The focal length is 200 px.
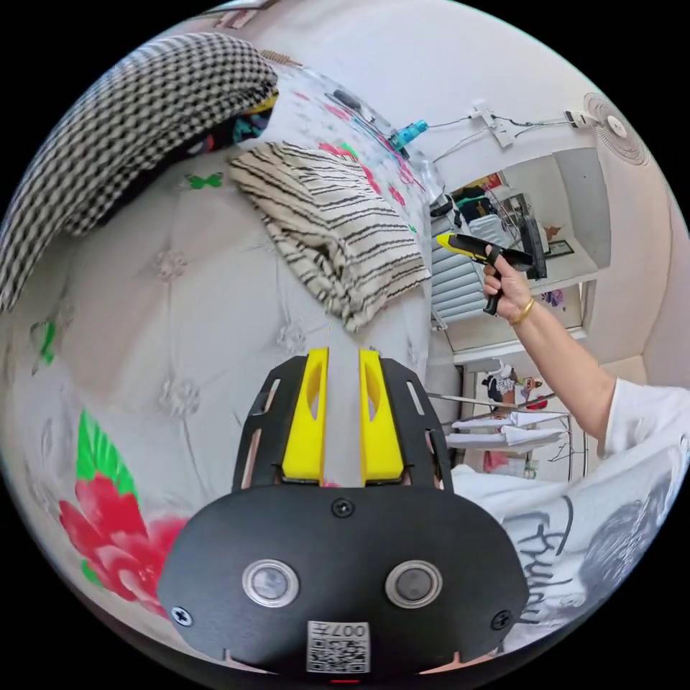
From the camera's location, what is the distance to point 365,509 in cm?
4.6

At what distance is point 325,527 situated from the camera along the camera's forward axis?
0.041m

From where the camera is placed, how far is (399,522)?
4.2cm

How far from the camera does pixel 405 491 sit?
0.163ft

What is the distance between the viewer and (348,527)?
1.63 inches

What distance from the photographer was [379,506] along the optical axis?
1.82 inches

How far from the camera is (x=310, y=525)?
0.041 meters

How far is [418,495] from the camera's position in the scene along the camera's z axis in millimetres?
48

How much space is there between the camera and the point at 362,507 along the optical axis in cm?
4.6
